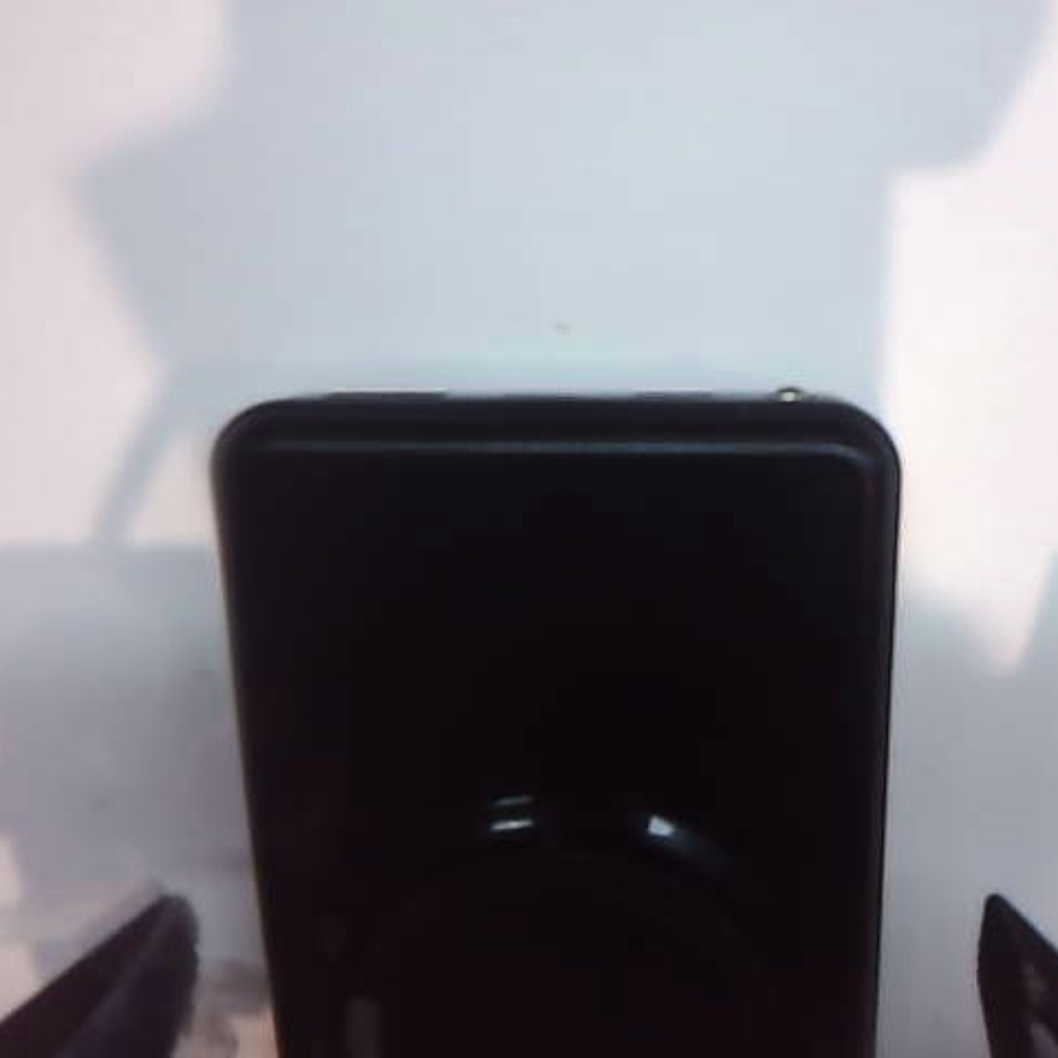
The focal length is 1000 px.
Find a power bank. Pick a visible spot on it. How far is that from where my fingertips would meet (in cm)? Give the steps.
Where the fingertips would meet: pixel (582, 916), depth: about 9.6 cm
Power bank: pixel (554, 682), depth: about 10.5 cm
Ahead = object depth - fingertip depth = 10.5 - 9.6 = 0.9 cm
Right of the fingertips: about -0.4 cm
Down from the fingertips: about -2.1 cm
Total distance = sqrt(ahead^2 + right^2 + down^2) = sqrt(0.9^2 + (-0.4)^2 + (-2.1)^2) = 2.3 cm
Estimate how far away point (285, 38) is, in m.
0.106
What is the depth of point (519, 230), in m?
0.110
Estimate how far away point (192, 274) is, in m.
0.111
